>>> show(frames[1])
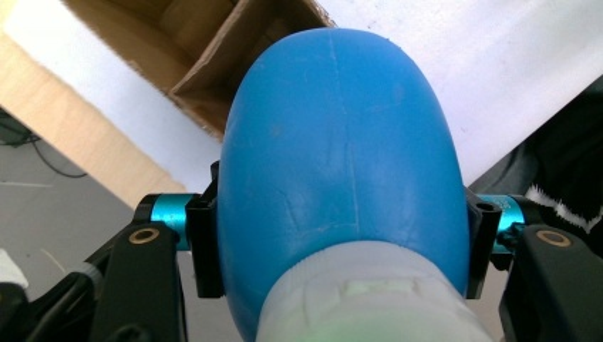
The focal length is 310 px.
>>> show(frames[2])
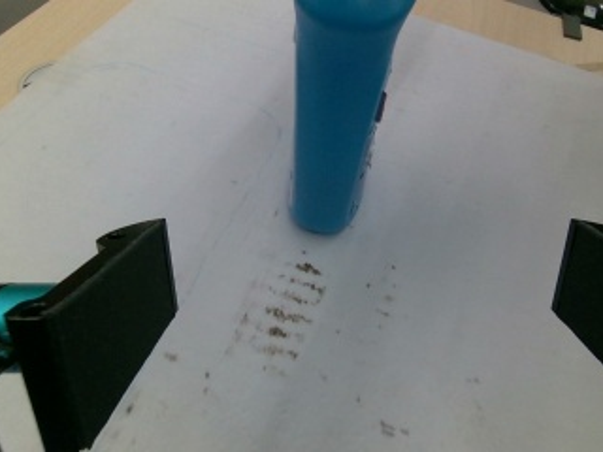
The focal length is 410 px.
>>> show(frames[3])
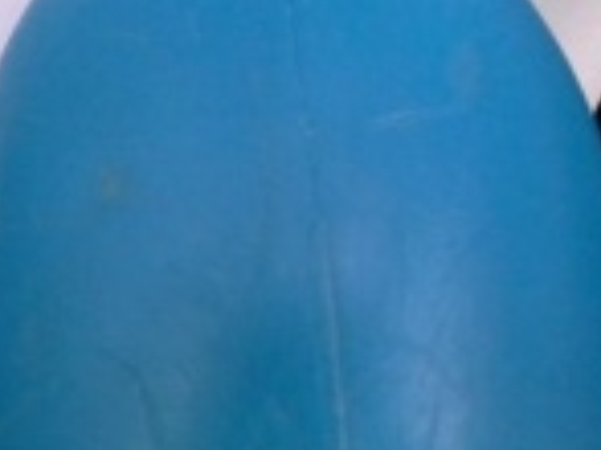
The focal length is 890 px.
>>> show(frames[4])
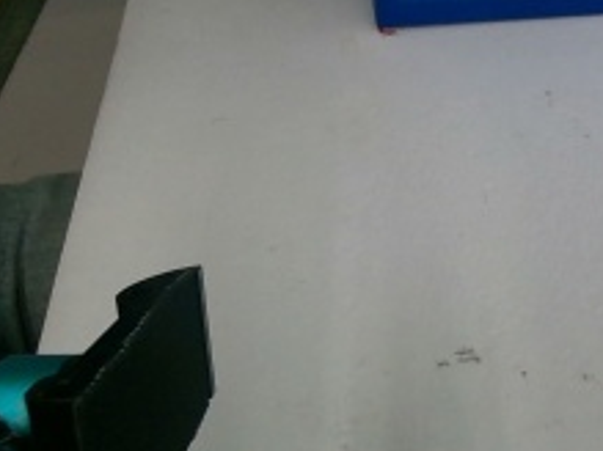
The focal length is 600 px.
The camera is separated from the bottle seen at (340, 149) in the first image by 2.8 inches.
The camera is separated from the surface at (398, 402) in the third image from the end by 9.0 inches.
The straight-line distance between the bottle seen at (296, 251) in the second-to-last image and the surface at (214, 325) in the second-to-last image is 0.3 inches.
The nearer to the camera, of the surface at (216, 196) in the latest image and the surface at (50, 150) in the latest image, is the surface at (216, 196) in the latest image.
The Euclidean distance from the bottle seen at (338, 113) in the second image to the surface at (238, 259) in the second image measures 4.8 inches.
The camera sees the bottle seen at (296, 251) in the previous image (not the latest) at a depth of 2.8 inches.
